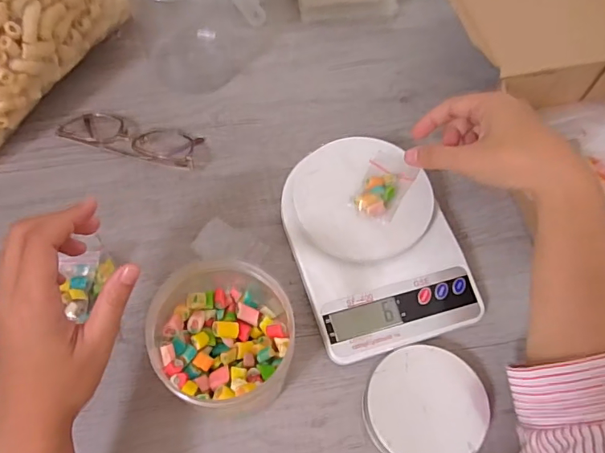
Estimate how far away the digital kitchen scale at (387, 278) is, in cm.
38.6
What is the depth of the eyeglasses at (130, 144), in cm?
44.1
